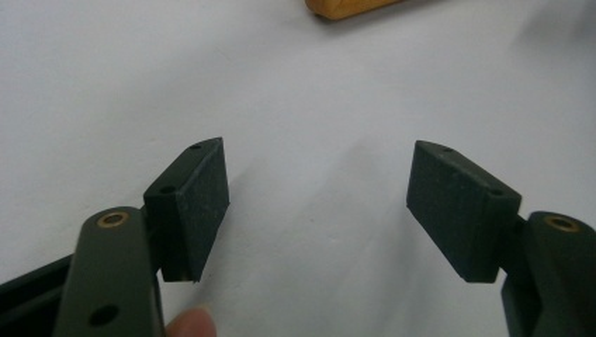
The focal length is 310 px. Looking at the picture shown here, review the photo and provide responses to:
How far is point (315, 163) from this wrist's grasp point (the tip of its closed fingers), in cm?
1.6

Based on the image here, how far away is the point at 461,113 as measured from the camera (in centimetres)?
14.2

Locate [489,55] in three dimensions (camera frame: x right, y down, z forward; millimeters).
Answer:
(101, -60, 160)

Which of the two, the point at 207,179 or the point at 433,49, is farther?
the point at 433,49

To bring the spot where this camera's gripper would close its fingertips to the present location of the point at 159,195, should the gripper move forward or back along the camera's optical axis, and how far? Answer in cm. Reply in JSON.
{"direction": "back", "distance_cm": 3.9}

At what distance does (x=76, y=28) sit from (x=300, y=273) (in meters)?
0.15

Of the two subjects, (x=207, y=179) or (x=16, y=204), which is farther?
(x=16, y=204)

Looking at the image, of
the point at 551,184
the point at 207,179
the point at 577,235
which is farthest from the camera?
the point at 551,184

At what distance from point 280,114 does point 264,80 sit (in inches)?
0.77

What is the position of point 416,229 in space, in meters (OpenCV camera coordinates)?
(0.045, 0.023, 0.116)

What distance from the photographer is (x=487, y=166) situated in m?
0.13

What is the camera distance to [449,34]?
0.16 metres

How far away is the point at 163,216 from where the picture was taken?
70 millimetres

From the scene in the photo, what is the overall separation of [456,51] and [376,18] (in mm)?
45

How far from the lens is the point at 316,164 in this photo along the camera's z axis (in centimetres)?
12.3

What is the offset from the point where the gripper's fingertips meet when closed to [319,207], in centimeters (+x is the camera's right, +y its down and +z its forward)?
(0.3, 1.9, 0.8)

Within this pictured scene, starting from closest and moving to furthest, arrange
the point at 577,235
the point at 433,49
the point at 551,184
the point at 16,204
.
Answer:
the point at 577,235 → the point at 16,204 → the point at 551,184 → the point at 433,49

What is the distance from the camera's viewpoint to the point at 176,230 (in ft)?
0.23

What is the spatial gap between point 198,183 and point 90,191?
0.06 m

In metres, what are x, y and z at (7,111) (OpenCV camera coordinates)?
(-0.115, -0.023, 0.120)

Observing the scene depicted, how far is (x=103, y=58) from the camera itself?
136 millimetres

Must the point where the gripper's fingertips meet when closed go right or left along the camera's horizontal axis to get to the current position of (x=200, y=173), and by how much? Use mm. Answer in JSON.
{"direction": "left", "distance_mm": 30}

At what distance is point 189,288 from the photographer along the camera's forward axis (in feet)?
0.33

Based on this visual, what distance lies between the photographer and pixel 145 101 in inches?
5.06

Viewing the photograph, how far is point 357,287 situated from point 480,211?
52 millimetres

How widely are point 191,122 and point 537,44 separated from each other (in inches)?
7.34

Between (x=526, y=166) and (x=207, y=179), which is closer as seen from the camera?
(x=207, y=179)
